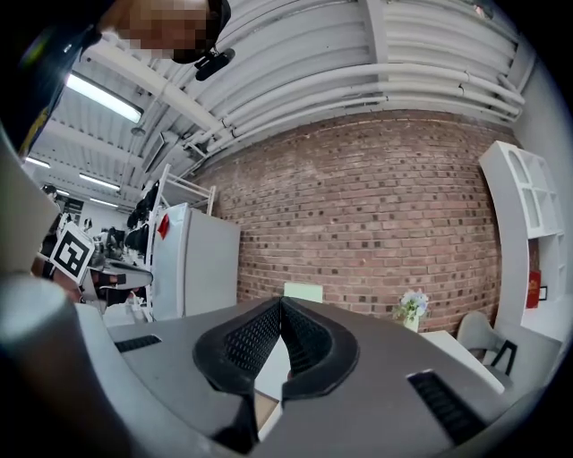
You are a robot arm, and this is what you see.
The vector from the brick wall seen at (377, 205) to the white fridge seen at (192, 260) has a length of 49 inches.
Measured from the camera, the spot at (240, 114) is 40 inches away.
Seen from the camera, of the white fridge seen at (192, 260) and the spot at (280, 181) the further one is the spot at (280, 181).
In the depth comparison of the brick wall seen at (377, 205) and the spot at (204, 171), the closer one is the brick wall seen at (377, 205).
Along the camera's viewing axis, the spot at (284, 183) is 44 inches out.
The spot at (228, 296) sits deeper in the scene than the spot at (394, 235), by 10 inches.
The spot at (257, 275) lies at roughly 43 inches from the camera.
Measured point to point, the spot at (284, 183) and the spot at (257, 275) are 32 inches apart.
